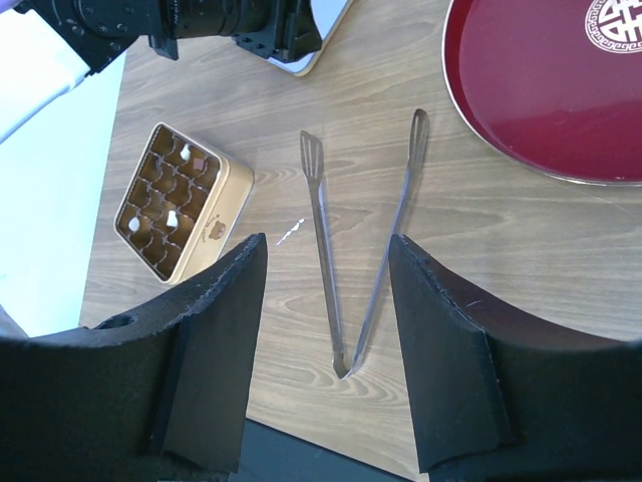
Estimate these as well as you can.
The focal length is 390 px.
**Estimate the distance from the camera to the point at [625, 231].**
0.301 m.

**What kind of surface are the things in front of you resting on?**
A wood-grain tabletop

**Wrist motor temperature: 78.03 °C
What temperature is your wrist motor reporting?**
78.03 °C

**Camera-wise, the point at [424, 123] or the box at [226, 201], which is closer?**
The point at [424, 123].

**How far is the small white scrap at [290, 232] from me, looking through this camera?**
0.489 m.

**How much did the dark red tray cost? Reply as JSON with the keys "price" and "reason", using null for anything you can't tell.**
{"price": null, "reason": "The photo does not show what the tray cost."}

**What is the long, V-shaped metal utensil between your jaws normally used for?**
Gripping and lifting food

**Tell me the distance between the camera and the point at [58, 227].**
0.736 m.

